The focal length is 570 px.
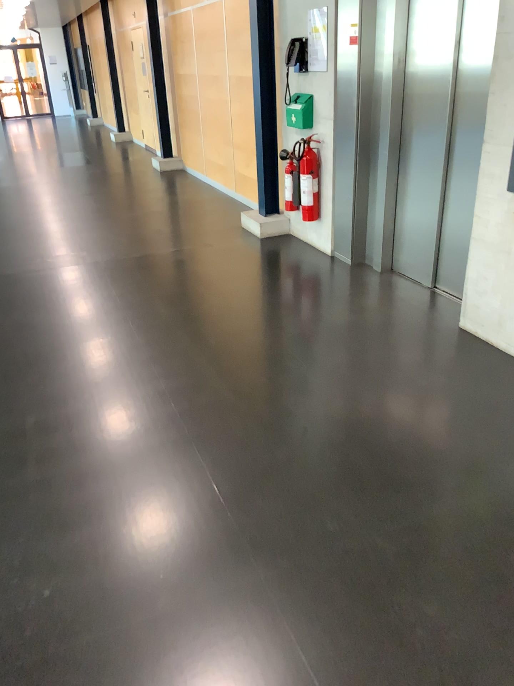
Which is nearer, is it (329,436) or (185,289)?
(329,436)

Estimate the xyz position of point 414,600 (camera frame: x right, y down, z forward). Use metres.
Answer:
(0.48, 0.80, 1.73)

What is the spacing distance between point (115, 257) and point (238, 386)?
2.45m

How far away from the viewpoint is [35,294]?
423 centimetres

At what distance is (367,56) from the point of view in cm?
388

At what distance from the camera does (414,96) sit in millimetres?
3719

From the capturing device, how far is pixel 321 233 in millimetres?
4684

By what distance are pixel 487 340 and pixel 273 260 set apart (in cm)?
199

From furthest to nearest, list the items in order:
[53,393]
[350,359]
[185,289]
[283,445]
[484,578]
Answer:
[185,289] → [350,359] → [53,393] → [283,445] → [484,578]

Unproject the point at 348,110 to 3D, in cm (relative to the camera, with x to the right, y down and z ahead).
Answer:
(65, -159, 402)

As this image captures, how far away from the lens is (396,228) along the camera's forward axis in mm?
4207

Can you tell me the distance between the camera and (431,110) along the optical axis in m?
3.60

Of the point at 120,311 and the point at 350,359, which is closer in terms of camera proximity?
the point at 350,359

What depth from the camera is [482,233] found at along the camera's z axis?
307cm

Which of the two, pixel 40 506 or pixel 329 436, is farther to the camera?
pixel 329 436

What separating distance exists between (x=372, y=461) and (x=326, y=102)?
305 centimetres

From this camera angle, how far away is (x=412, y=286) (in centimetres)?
407

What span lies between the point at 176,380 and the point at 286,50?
3.01 m

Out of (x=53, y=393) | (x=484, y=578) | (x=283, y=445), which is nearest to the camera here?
(x=484, y=578)

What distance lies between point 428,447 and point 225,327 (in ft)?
5.21

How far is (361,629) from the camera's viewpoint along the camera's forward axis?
1654 millimetres

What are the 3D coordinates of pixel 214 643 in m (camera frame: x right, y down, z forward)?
(-0.12, 0.88, 1.63)

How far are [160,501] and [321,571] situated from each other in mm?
673
